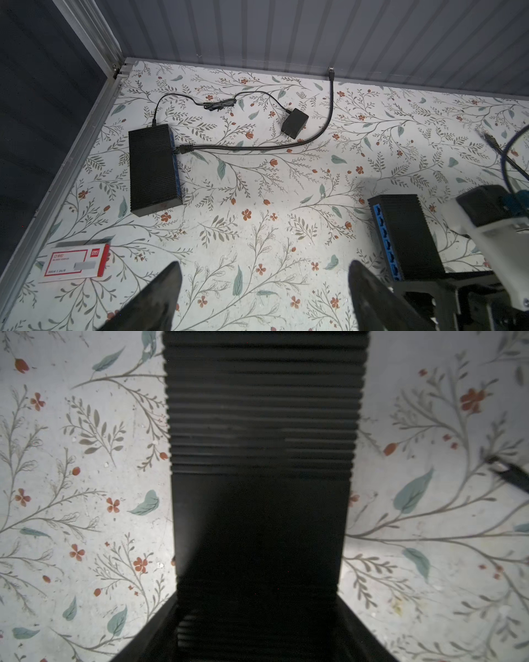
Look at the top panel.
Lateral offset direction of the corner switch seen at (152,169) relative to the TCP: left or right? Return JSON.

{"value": "left"}

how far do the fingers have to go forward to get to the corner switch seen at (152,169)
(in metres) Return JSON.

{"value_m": 0.206}

